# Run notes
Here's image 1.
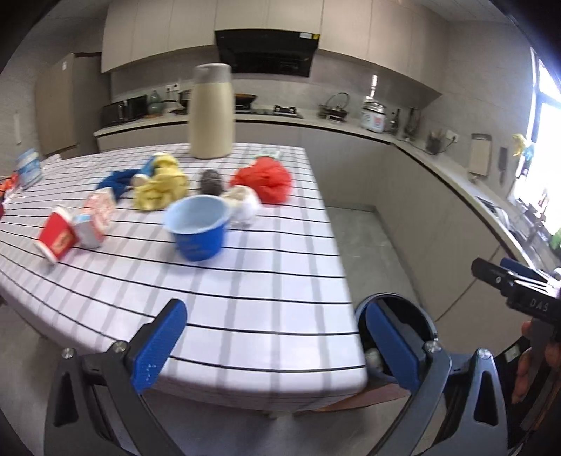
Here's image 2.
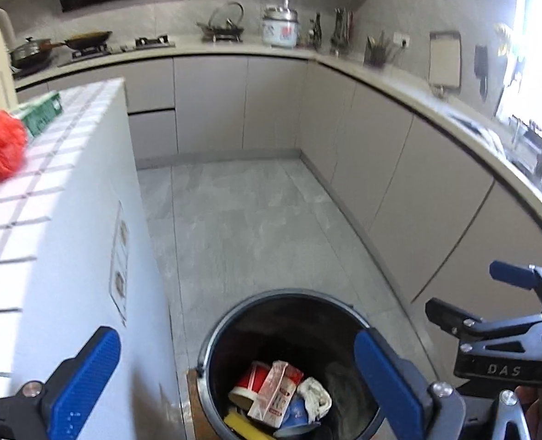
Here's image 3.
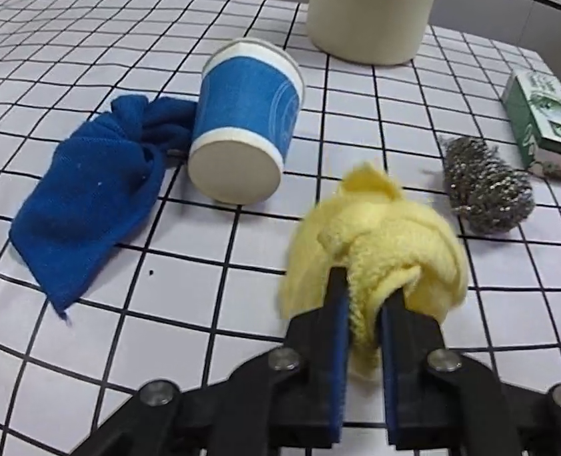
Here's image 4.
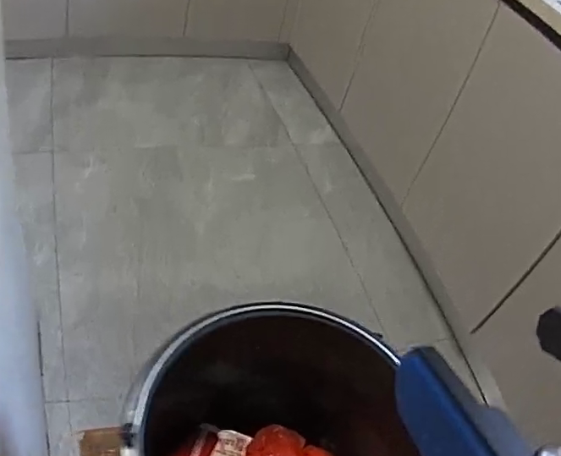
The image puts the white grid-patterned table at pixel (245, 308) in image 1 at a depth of 21 cm.
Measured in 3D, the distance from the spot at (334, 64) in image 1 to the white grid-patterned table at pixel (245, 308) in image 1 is 230 cm.
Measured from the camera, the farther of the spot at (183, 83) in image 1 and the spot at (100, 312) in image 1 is the spot at (183, 83) in image 1.
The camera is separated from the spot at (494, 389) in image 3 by 6 cm.
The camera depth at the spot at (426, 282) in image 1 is 116 cm.
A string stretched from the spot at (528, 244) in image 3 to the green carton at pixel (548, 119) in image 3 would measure 12 cm.
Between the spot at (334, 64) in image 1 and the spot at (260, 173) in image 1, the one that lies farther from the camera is the spot at (334, 64) in image 1.
